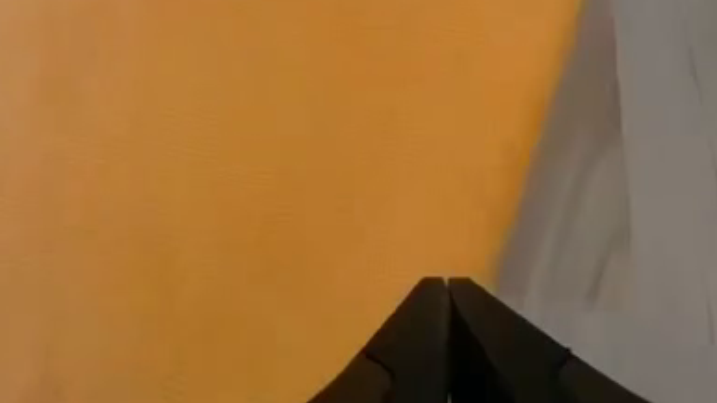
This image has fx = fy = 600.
[request] What's the z-distance of the spot at [10, 8] from the camera?
[reply] 164 mm
[request] What's the z-distance of the spot at [333, 86] from the camera?
[reply] 164 mm
[request] What's the z-distance of the spot at [182, 116] from the camera?
[reply] 158 mm
[request] What's the z-distance of the spot at [238, 95] from the camera?
[reply] 161 mm
